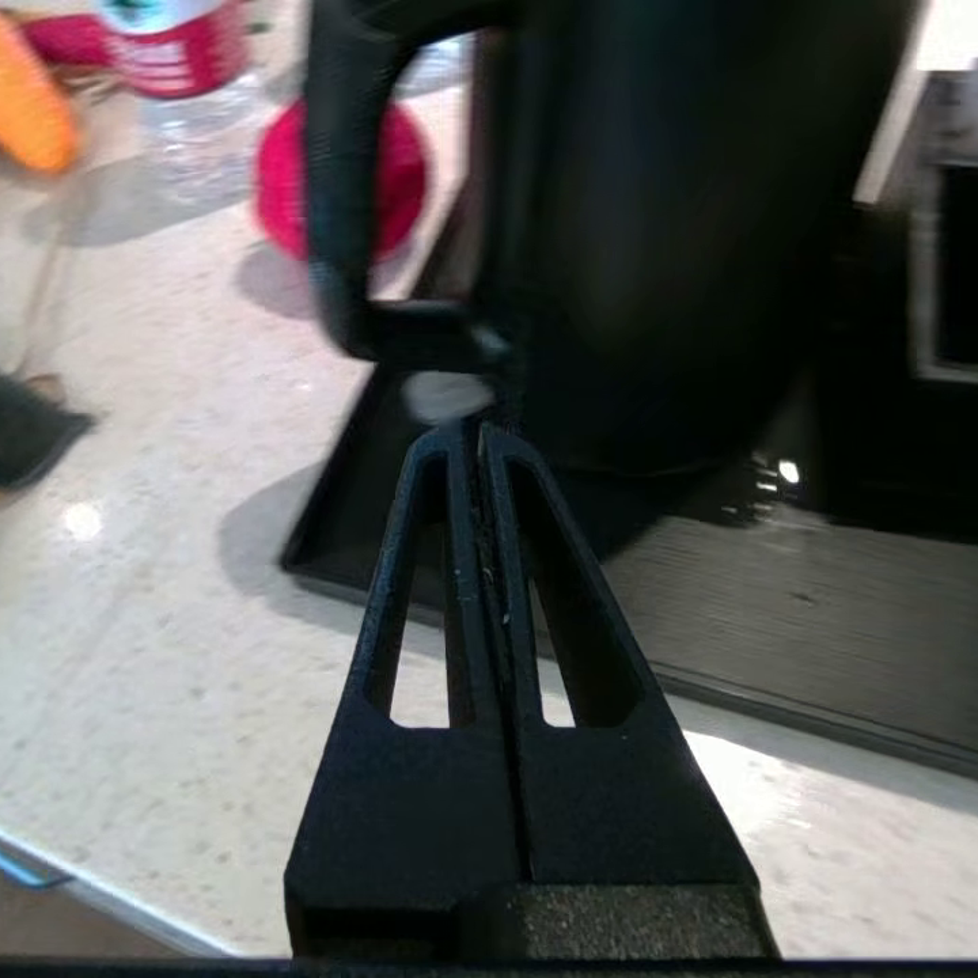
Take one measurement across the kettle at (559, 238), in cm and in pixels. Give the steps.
True span ≈ 16.5 cm
Edge pixels: (307, 238), (842, 238)
Apparent span = 842 − 307 = 535 px
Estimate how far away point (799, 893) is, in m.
0.26
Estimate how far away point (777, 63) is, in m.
0.21
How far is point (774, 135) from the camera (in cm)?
22.6
